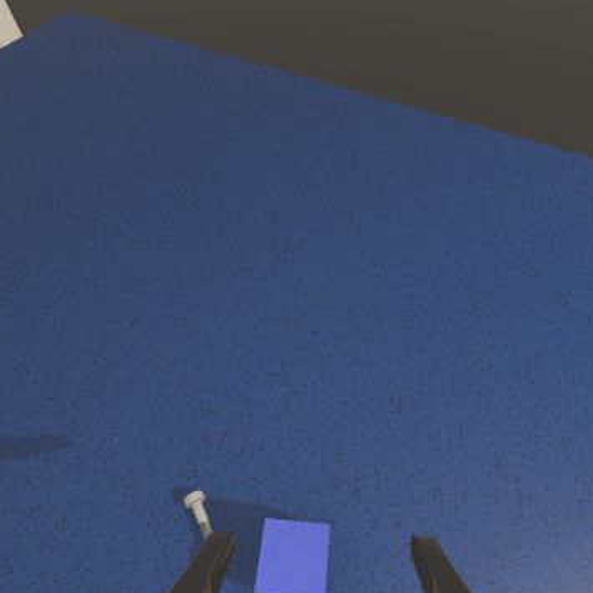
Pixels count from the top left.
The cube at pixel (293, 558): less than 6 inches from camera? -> Nope.
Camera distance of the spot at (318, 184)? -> 16.8 inches.
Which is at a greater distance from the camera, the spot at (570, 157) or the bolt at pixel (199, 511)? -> The spot at (570, 157).
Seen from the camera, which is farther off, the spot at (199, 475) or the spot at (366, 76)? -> The spot at (366, 76).
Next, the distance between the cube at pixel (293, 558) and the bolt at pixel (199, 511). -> 2.7 inches.
